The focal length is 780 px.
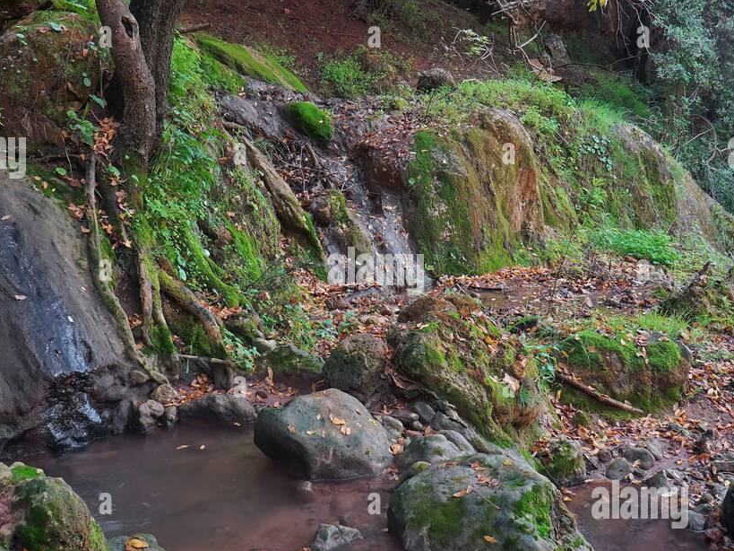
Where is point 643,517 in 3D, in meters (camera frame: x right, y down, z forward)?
(2.38, 2.08, 6.64)

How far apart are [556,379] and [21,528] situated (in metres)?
5.94

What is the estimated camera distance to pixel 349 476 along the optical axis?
20.6 feet

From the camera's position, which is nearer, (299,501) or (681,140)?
(299,501)

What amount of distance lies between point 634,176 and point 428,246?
6.87 meters

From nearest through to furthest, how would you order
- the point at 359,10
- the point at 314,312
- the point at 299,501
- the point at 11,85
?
the point at 299,501
the point at 11,85
the point at 314,312
the point at 359,10

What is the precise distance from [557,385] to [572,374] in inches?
10.0

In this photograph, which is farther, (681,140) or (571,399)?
(681,140)

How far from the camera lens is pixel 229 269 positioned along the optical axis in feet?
29.1

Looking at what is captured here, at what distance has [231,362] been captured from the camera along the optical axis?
25.3ft

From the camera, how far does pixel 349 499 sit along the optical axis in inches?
237

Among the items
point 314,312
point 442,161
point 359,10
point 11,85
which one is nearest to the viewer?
point 11,85

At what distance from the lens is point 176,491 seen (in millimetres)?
6040

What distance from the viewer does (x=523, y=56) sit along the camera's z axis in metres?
20.0

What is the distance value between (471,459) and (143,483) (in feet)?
8.46

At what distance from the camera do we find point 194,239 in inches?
337

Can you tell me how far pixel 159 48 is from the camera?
8416mm

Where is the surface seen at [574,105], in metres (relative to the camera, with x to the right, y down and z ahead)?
(4.46, -3.65, 17.06)

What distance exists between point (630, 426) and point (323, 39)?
11895mm

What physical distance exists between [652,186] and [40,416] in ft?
46.3

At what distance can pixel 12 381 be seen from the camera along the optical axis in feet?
20.9

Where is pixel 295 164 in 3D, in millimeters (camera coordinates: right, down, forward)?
(-1061, -1631, 11738)

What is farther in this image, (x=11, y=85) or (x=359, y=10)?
(x=359, y=10)
